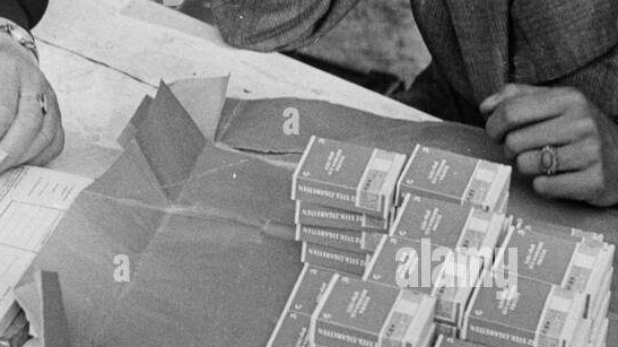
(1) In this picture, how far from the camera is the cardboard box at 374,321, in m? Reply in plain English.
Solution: About 1.25 metres from the camera.
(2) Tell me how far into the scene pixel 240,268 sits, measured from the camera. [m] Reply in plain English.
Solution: About 1.42 metres from the camera.
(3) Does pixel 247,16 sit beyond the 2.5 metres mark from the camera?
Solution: no
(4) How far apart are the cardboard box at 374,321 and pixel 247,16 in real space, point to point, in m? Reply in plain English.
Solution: Just about 0.56 metres.
